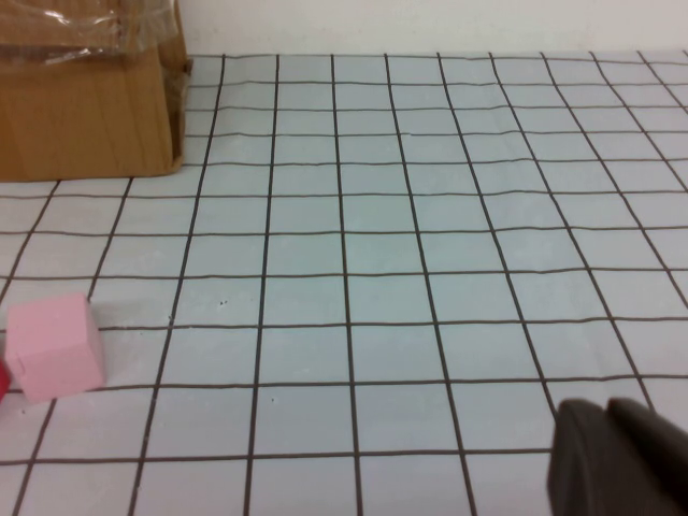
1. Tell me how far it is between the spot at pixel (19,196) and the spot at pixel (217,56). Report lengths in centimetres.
23.3
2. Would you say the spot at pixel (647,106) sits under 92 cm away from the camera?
Yes
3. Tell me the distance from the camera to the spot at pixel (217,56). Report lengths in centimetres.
59.0
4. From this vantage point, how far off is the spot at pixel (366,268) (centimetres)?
39.4
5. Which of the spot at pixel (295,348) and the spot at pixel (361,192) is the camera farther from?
spot at pixel (361,192)
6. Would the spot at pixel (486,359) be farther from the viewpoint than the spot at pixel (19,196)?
No
